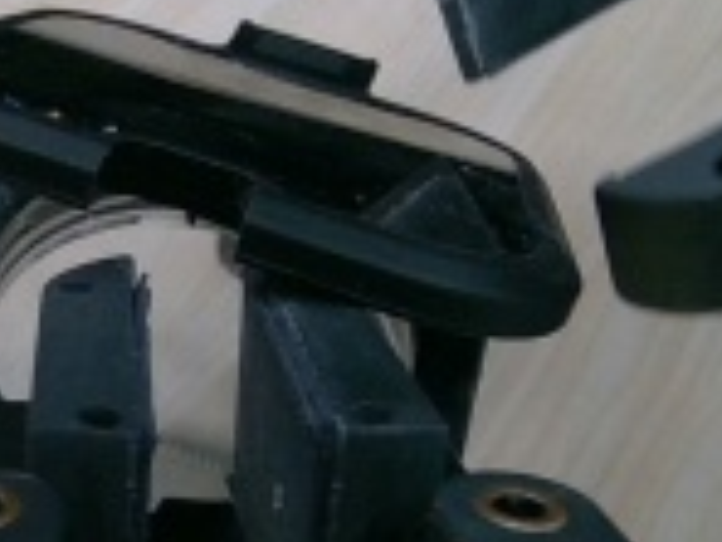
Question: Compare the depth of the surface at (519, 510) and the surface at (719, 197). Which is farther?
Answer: The surface at (719, 197).

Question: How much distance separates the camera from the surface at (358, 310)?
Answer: ~9.9 cm.

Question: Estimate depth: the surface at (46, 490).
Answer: ~7.1 cm.

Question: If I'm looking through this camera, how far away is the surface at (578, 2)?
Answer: ~15.2 cm.

